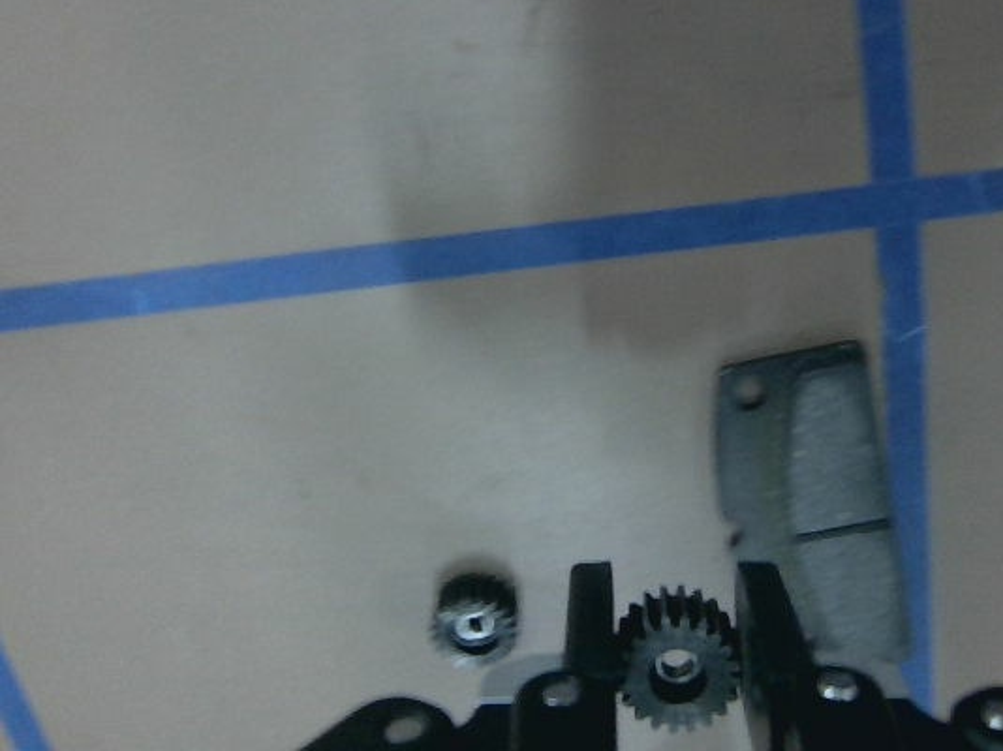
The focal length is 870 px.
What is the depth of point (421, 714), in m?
0.107
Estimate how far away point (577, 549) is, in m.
0.222
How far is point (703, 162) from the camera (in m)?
0.190
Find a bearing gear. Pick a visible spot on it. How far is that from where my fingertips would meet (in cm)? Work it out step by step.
Where the fingertips would meet: pixel (673, 616), depth ≈ 16.0 cm
Bearing gear: pixel (678, 637), depth ≈ 13.3 cm
Forward = object depth − fingertip depth = 13.3 − 16.0 = -2.7 cm
Right of the fingertips ≈ -0.1 cm
Down from the fingertips ≈ -0.7 cm
Distance = √(forward² + right² + down²) = √((-2.7)² + (-0.1)² + (-0.7)²) = 2.8 cm
